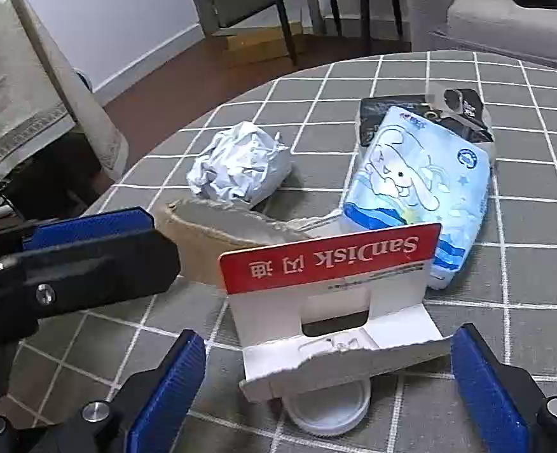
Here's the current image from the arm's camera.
**how far is the spot at pixel (267, 121) from the white round lid at (328, 410) in real life**
about 20.8 centimetres

**Compute the depth of the torn sandisk card box at (334, 299) in camera coordinates.**
about 12.8 centimetres

**Distance, the spot at pixel (552, 410) to the torn sandisk card box at (334, 299)?**
about 7.9 centimetres

**What's the z-distance of the white round lid at (328, 410) from the camera?**
about 12.6 centimetres

**Measure how much further back the spot at pixel (520, 197) is relative to the spot at pixel (82, 230).**
about 2.6 centimetres

